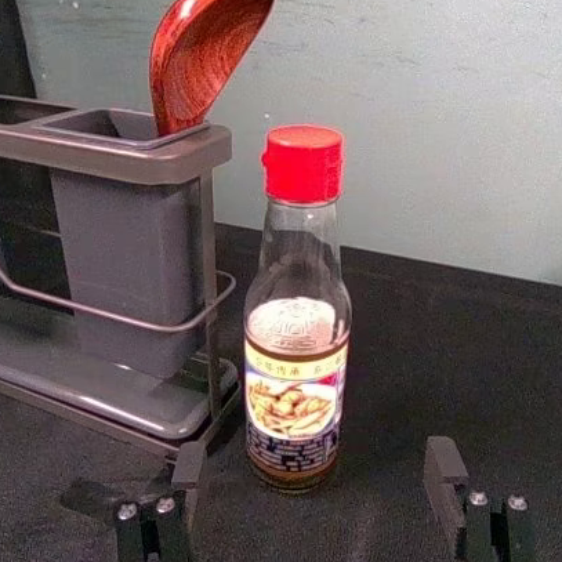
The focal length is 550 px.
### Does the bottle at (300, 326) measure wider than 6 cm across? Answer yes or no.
no

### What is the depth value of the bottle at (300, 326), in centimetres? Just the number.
22.4

